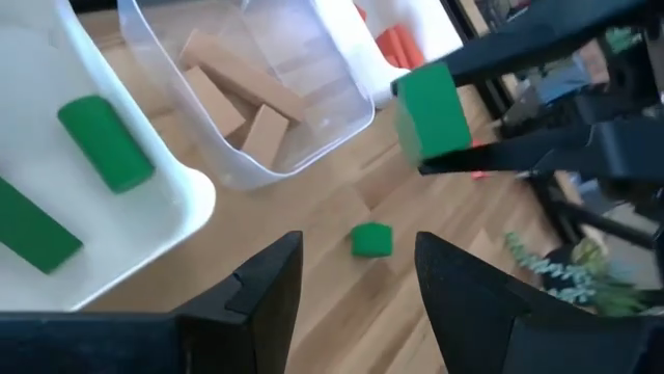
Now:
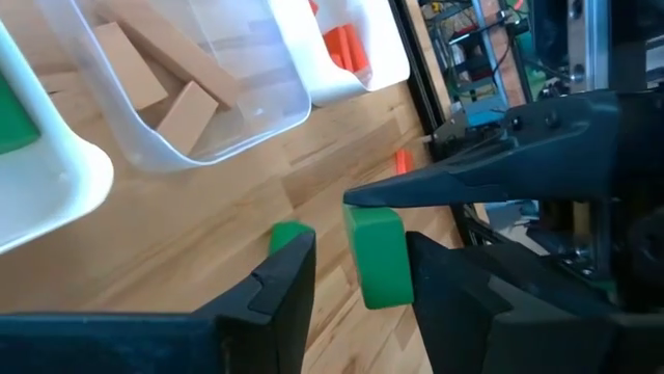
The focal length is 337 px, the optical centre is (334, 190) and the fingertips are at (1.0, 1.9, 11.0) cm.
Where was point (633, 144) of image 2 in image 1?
out of view
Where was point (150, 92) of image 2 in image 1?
[232, 120]
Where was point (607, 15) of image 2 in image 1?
out of view
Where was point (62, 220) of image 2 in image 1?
[177, 239]
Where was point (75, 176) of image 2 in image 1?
[184, 200]
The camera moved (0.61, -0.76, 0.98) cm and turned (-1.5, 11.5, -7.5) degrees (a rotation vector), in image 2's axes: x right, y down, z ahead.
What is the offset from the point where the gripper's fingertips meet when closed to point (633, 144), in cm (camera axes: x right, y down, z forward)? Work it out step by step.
In image 1: out of view, so can't triangulate
Depth ≈ 9.6 cm
Right of the camera ≈ 8.7 cm
Down from the camera ≈ -1.3 cm
From the fingertips = (right, down, depth) − fingertips = (8.7, -1.3, 9.6) − (1.0, 1.9, 11.0) = (7.7, -3.2, -1.4) cm
Between the fingers? no
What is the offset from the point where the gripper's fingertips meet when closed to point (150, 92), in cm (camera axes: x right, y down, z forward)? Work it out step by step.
In image 1: (232, 120)
Lens distortion: small, but the point shifts too little to triangulate reliably
Depth ≈ 25.8 cm
Right of the camera = (x − centre x) × depth / focal length = (150 − 334) × 25.8 / 337 = -14.1 cm
Down from the camera = (y − centre y) × depth / focal length = (92 − 190) × 25.8 / 337 = -7.5 cm
From the fingertips = (right, down, depth) − fingertips = (-14.1, -7.5, 25.8) − (1.0, 1.9, 11.0) = (-15.1, -9.4, 14.8) cm
Between the fingers? no
